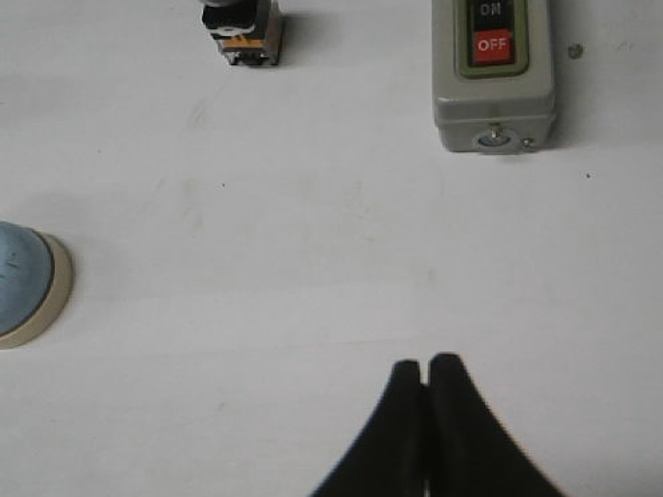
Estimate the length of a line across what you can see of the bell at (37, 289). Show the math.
True span ≈ 5.3 cm
Edges: (37, 231), (37, 337)
Span in the image = 337 - 231 = 106 px
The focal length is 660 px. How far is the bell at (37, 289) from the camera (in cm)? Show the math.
Distance = focal length × true span / span in the image = 660 × 5.3 / 106 = 33.0 cm
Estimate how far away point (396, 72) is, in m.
0.38
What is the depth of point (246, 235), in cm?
34.4
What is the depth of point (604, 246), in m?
0.32
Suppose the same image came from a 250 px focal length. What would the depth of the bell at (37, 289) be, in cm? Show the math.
Distance = focal length × true span / span in the image = 250 × 5.3 / 106 = 12.5 cm
